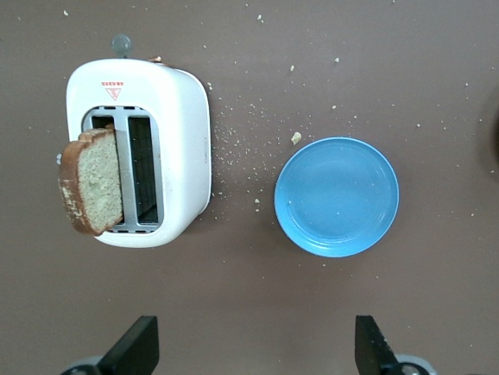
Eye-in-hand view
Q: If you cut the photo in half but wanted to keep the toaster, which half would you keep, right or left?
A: left
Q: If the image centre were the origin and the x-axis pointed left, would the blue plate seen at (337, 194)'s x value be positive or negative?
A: negative
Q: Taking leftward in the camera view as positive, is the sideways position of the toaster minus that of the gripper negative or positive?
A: positive
